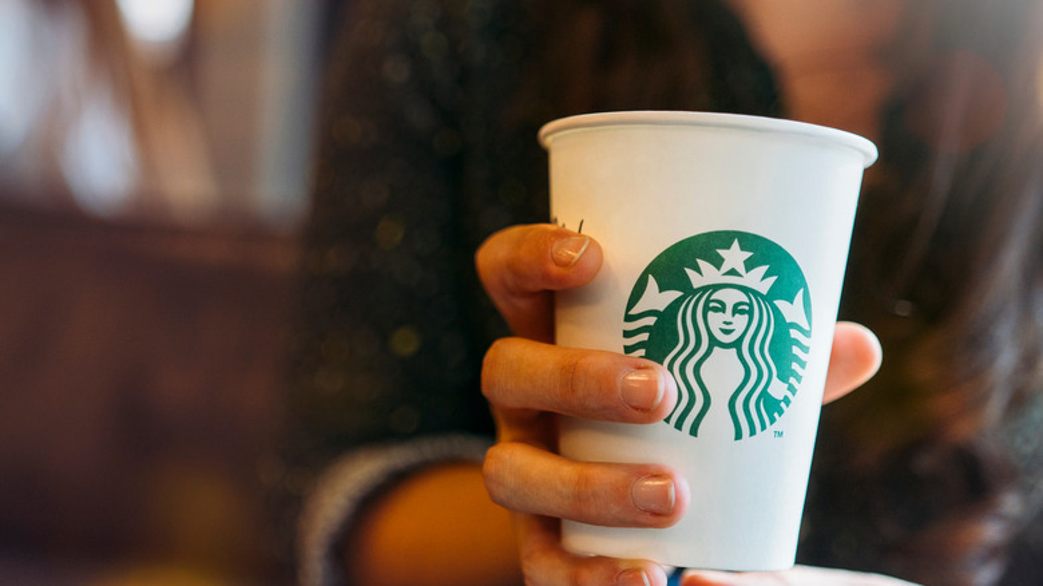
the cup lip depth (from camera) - 31 centimeters
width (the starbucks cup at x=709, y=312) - 8 centimeters
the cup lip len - 9 centimeters
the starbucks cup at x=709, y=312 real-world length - 13 centimeters
